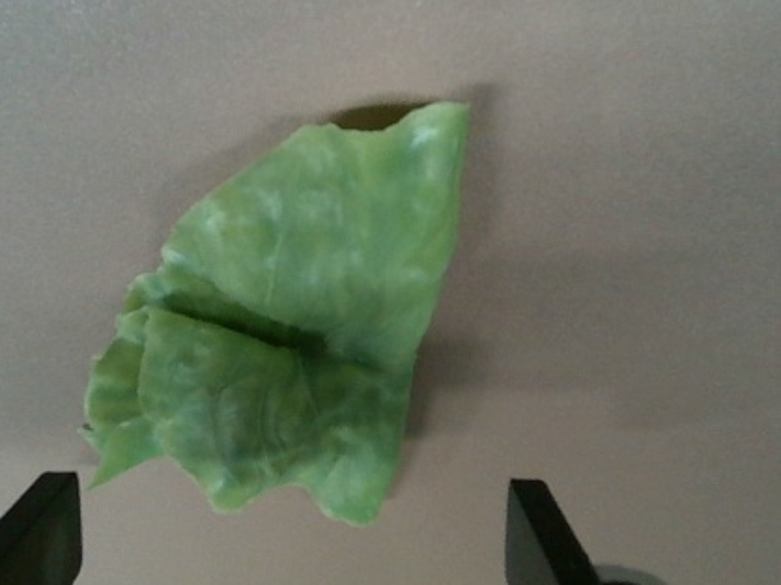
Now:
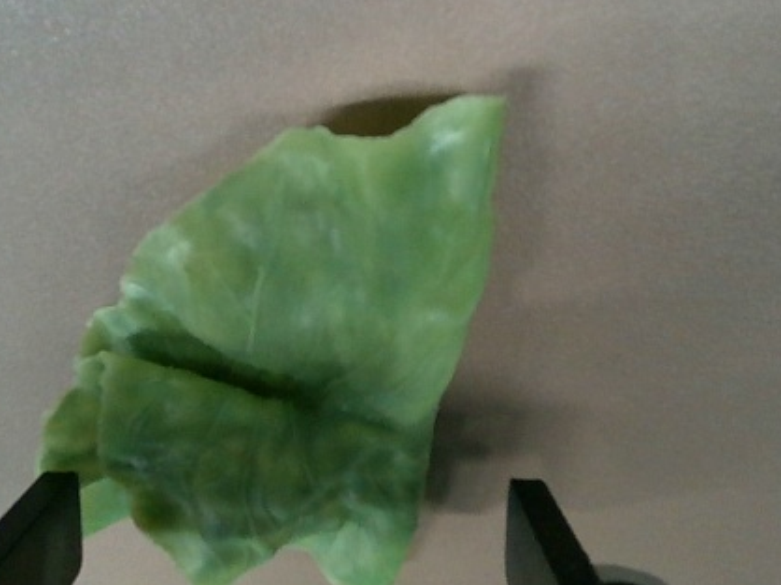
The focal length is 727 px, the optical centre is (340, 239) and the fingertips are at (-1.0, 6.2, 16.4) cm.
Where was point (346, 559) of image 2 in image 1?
[339, 490]
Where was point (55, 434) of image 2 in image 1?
[101, 376]
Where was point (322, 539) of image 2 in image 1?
[319, 471]
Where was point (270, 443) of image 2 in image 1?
[280, 383]
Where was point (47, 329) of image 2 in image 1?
[94, 292]
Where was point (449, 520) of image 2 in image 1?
[426, 451]
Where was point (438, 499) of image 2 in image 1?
[416, 433]
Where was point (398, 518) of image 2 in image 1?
[383, 450]
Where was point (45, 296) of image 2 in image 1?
[95, 263]
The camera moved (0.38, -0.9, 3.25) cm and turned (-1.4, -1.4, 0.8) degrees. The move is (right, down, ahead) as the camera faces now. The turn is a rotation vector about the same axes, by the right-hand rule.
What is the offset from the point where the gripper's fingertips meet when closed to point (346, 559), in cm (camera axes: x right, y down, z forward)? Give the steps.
Match in image 1: (339, 490)
Lens distortion: small
With the camera's turn undone = (339, 490) rotated by (1.4, 1.4, -0.8) degrees = (360, 470)
Shift in y = 470 - 559 = -89 px
Pixels from centre = 470 - 239 = 231 px
Depth = (focal length * move down - pixels from centre * move ahead) / shift = (727 * (-0.9) - 231 * 3.25) / (-89) = (-654.3 - 750.75) / (-89) = -1405.05 / (-89) = 15.8 cm
Right of the camera = (x - centre x) * depth / focal length = (346 - 340) * 15.8 / 727 = 0.1 cm
Down from the camera = (y - centre y) * depth / focal length = (559 - 239) * 15.8 / 727 = 7.0 cm
Offset = (right, down, depth) - fingertips = (0.1, 7.0, 15.8) - (-1.0, 6.2, 16.4) = (1.1, 0.8, -0.6) cm
Is that point where the fingertips would close? yes
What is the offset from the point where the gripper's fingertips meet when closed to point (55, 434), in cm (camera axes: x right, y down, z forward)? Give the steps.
Match in image 1: (101, 376)
Lens distortion: small
With the camera's turn undone = (101, 376) rotated by (1.4, 1.4, -0.8) degrees = (123, 360)
Shift in y = 360 - 434 = -74 px
Pixels from centre = 360 - 239 = 121 px
Depth = (focal length * move down - pixels from centre * move ahead) / shift = (727 * (-0.9) - 121 * 3.25) / (-74) = (-654.3 - 393.25) / (-74) = -1047.55 / (-74) = 14.2 cm
Right of the camera = (x - centre x) * depth / focal length = (55 - 340) * 14.2 / 727 = -5.6 cm
Down from the camera = (y - centre y) * depth / focal length = (434 - 239) * 14.2 / 727 = 3.8 cm
Offset = (right, down, depth) - fingertips = (-5.6, 3.8, 14.2) - (-1.0, 6.2, 16.4) = (-4.6, -2.4, -2.2) cm
Is that point where the fingertips would close? no
